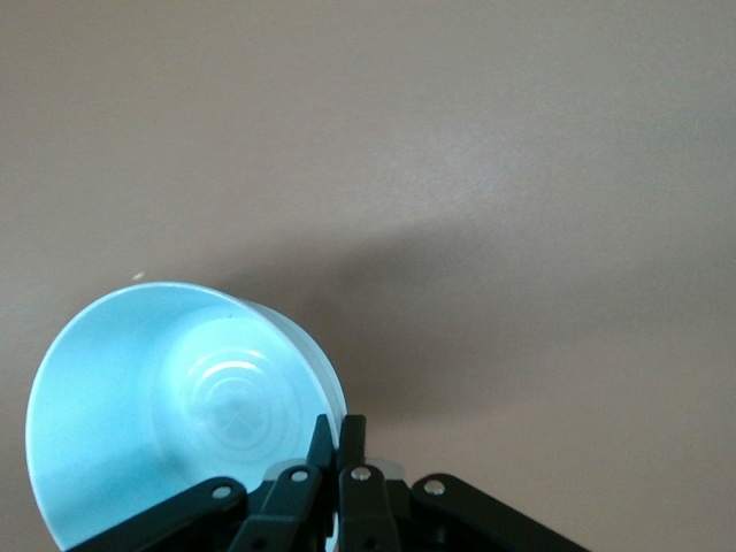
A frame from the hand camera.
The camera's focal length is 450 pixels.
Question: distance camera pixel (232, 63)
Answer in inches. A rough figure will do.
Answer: 10 inches

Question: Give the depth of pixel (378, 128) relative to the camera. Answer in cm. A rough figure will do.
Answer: 26 centimeters

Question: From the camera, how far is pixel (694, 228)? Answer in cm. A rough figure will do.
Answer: 26 centimeters

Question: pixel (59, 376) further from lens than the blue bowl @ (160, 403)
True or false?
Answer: false

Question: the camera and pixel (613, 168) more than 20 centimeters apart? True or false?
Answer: true

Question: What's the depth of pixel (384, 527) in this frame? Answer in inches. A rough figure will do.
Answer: 4 inches

